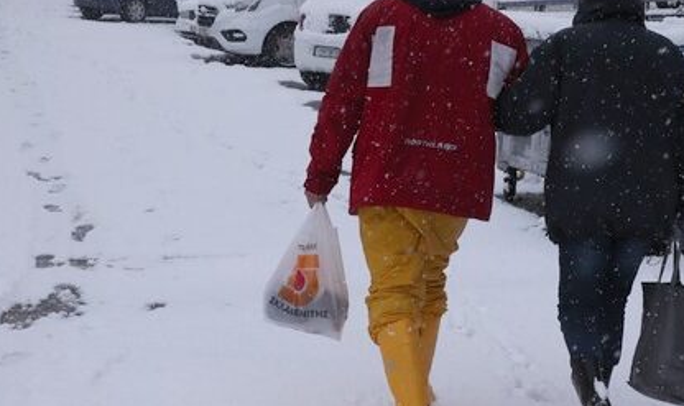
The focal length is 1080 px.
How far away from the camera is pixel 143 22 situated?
25951 millimetres

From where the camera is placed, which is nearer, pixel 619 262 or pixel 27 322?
pixel 619 262

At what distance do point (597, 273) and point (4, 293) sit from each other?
3.15m

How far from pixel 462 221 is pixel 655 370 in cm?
89

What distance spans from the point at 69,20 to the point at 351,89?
73.4 feet

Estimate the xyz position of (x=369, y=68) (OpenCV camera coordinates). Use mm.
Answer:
(93, -463, 3709)

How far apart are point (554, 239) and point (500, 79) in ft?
2.00

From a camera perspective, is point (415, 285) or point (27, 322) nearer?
point (415, 285)

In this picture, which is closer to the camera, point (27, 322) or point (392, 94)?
point (392, 94)

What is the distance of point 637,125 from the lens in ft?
12.0

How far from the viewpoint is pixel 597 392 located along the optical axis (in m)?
3.76

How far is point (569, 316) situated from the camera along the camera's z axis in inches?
152

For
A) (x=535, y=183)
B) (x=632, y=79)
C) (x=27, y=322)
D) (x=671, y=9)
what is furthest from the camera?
(x=671, y=9)

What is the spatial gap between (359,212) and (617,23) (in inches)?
44.0

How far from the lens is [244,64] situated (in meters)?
16.7

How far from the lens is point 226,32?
1615cm

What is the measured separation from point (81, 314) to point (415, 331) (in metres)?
2.19

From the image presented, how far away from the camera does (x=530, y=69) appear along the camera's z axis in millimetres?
3715

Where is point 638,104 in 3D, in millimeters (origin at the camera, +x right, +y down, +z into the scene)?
(1019, -338, 3658)

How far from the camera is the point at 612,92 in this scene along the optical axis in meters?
3.66

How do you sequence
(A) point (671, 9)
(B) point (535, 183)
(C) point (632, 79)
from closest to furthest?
(C) point (632, 79) < (B) point (535, 183) < (A) point (671, 9)

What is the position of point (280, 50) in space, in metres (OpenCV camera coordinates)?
(-0.93, -2.32, 16.48)

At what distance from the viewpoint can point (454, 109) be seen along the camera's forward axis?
3.68 meters
